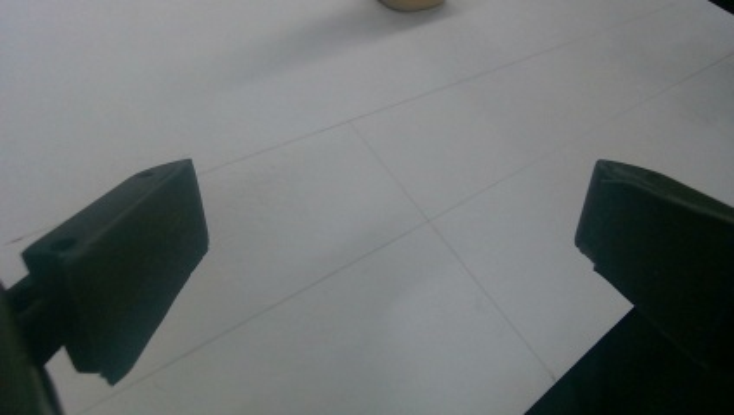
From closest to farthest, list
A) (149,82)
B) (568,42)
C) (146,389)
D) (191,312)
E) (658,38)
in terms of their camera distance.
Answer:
(146,389) < (191,312) < (149,82) < (568,42) < (658,38)

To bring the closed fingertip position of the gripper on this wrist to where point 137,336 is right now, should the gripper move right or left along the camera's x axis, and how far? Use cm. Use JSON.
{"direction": "left", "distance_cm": 4.5}

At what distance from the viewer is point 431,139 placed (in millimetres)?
272

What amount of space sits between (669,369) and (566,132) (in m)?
0.18

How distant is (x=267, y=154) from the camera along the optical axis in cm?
23.8

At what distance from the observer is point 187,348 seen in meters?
0.17

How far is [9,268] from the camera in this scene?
0.571ft

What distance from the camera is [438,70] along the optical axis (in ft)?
1.04

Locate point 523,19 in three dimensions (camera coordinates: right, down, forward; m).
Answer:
(0.162, -0.194, 0.385)

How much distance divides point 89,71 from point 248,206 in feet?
0.50

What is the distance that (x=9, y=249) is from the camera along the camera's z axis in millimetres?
178

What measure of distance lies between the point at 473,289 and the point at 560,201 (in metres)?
0.10

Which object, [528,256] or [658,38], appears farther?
[658,38]

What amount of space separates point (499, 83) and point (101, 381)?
331mm

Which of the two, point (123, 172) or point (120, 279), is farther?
point (123, 172)

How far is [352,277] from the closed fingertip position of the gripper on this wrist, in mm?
106

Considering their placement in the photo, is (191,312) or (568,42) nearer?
(191,312)

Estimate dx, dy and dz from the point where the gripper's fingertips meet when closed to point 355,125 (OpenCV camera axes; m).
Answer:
(-0.013, -0.054, 0.158)

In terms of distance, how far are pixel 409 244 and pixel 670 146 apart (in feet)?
0.86

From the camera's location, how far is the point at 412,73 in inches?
12.14

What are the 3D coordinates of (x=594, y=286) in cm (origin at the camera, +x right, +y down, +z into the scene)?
(13.9, 4.8, 22.8)

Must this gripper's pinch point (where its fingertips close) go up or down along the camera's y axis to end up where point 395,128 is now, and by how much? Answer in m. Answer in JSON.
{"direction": "up", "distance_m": 0.052}

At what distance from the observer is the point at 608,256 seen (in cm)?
8.0

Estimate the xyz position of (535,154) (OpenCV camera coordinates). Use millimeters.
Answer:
(127, -40, 282)

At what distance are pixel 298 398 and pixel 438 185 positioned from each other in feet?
0.49

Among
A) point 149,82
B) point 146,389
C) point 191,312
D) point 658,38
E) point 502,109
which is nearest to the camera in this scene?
point 146,389

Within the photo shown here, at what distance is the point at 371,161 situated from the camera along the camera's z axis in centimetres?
25.0
